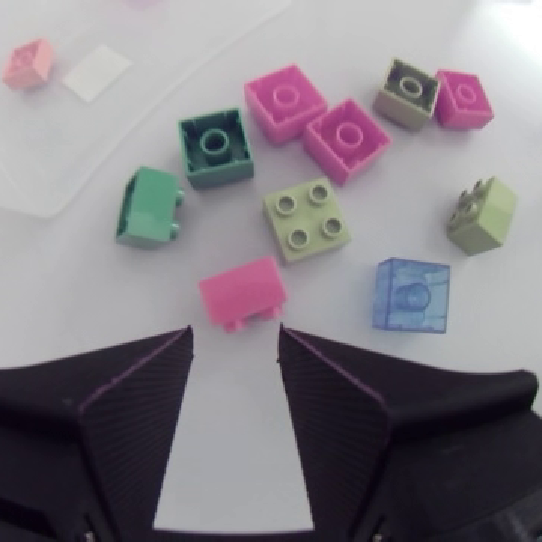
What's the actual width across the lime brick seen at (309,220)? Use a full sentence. Measured across, the lime brick seen at (309,220) comes to 3.2 centimeters.
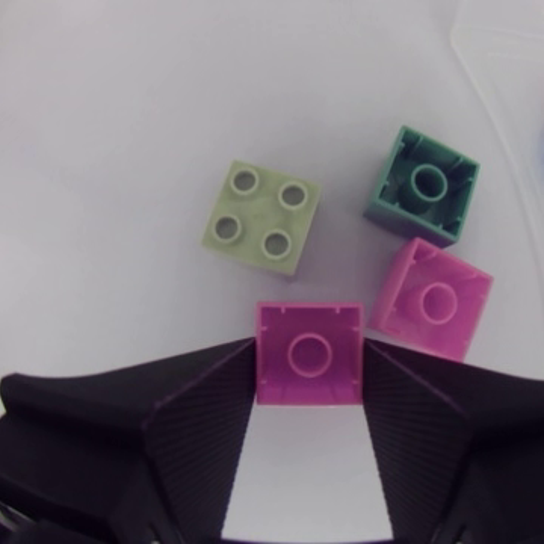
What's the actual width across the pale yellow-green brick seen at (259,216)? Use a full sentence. Measured across, the pale yellow-green brick seen at (259,216) comes to 3.1 centimeters.
